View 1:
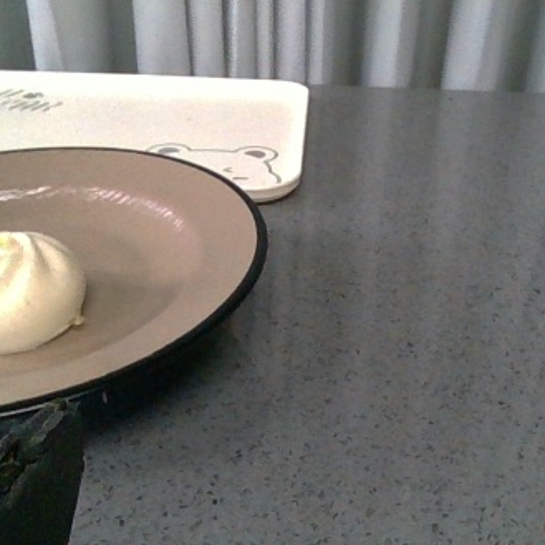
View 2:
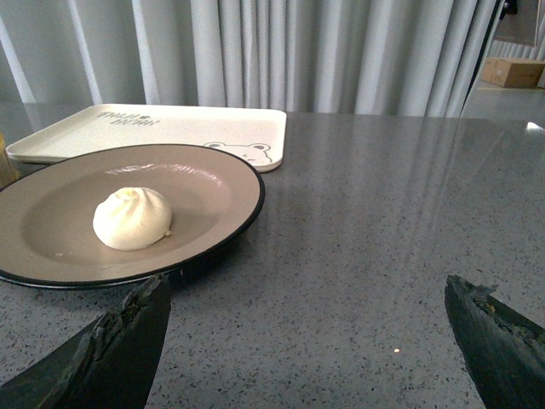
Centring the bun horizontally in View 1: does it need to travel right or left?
Right
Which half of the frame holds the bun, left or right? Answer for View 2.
Left
